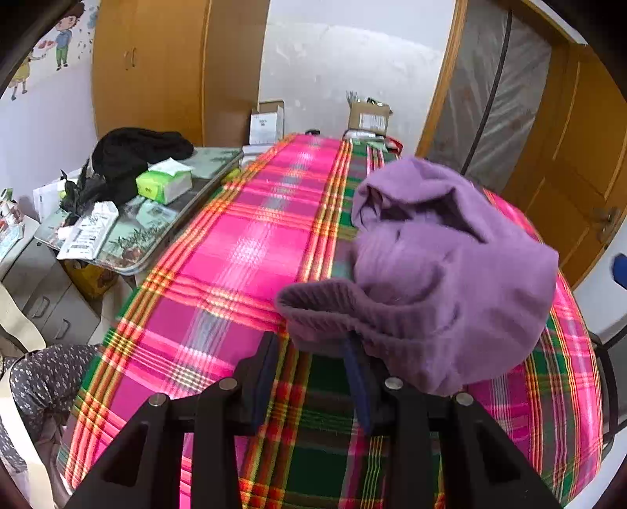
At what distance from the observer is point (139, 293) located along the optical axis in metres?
0.19

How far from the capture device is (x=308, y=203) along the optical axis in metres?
0.32

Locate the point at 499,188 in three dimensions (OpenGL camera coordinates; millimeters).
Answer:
(1437, 657, -1324)

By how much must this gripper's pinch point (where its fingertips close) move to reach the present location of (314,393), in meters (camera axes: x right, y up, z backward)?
(0.003, -0.050, -0.027)

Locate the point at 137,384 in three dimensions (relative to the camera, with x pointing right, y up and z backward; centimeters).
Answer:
(-13.4, -8.4, -13.4)

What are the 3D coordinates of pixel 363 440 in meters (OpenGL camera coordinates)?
(0.036, -0.116, -0.136)

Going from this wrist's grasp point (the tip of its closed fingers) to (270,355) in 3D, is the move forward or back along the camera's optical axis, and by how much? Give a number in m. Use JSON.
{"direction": "back", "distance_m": 0.032}

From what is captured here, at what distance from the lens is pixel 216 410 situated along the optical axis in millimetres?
60

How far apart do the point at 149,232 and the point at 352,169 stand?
0.43 m

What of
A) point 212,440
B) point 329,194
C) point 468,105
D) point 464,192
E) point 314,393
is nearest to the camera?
point 212,440

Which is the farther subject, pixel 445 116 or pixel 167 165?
pixel 445 116

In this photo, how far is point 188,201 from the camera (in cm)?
49.5

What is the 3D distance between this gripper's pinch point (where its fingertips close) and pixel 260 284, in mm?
102

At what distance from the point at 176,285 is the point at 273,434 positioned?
156 millimetres

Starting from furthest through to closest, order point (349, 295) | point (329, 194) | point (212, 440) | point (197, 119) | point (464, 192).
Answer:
1. point (197, 119)
2. point (329, 194)
3. point (464, 192)
4. point (349, 295)
5. point (212, 440)

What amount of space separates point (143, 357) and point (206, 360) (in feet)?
0.19

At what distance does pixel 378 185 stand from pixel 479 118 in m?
1.61

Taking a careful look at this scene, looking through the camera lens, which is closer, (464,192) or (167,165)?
(464,192)

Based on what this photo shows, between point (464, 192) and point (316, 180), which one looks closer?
point (464, 192)

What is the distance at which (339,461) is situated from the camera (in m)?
0.12

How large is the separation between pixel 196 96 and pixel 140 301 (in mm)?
894

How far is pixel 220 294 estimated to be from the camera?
0.20m

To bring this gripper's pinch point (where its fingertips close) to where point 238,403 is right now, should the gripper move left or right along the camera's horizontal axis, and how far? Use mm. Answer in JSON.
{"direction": "left", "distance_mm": 23}

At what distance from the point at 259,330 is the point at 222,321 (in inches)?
1.26

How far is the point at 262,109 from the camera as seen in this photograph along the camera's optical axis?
1111 mm

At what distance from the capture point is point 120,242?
1.263 feet

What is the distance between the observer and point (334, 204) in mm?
326
